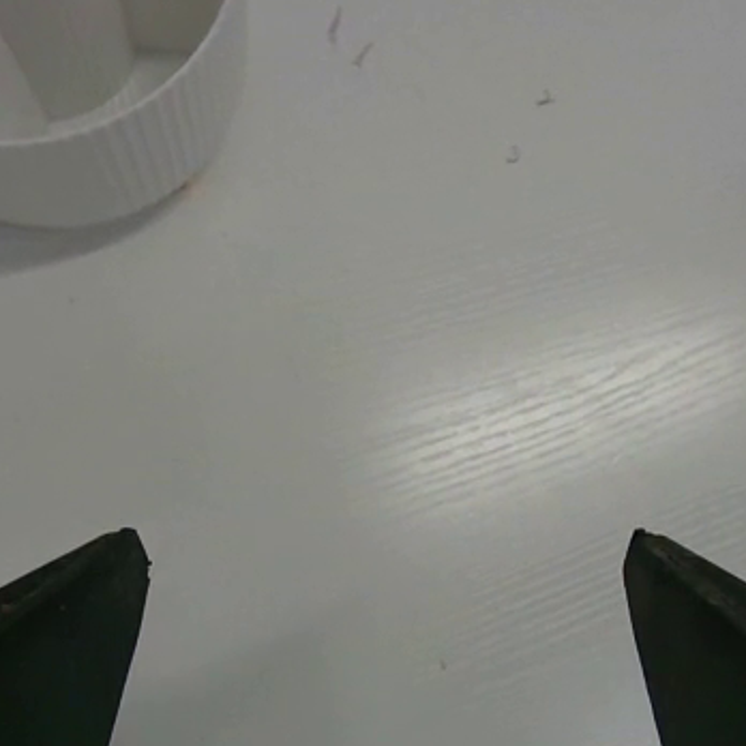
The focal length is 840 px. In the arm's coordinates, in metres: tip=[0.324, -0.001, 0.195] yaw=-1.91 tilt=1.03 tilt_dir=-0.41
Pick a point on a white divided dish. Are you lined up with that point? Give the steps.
White divided dish: at (52, 80)
Spot straight below the gripper: (346, 571)
Offset right in the image ≈ -0.103 m
Offset up in the image ≈ 0.167 m
Image right, in the arm's axes = (cos(yaw), sin(yaw)) = (cos(-1.91), sin(-1.91)) = (-0.333, -0.943)
Image up, in the arm's axes = (-sin(yaw), cos(yaw)) = (0.943, -0.333)
Move = offset right * image right + offset up * image up = -0.103 * (-0.333, -0.943) + 0.167 * (0.943, -0.333) = (0.192, 0.042) m
Target = tip + move = (0.324, -0.001) + (0.192, 0.042) = (0.516, 0.041) m
Distance to move = sqrt(0.192^2 + 0.042^2) = 0.197 m
Lined up (within 0.02 m)? 0.197 >= 0.02, so no
